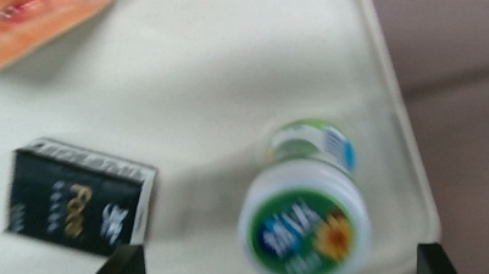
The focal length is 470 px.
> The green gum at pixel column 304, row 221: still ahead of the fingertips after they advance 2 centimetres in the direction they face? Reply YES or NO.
YES
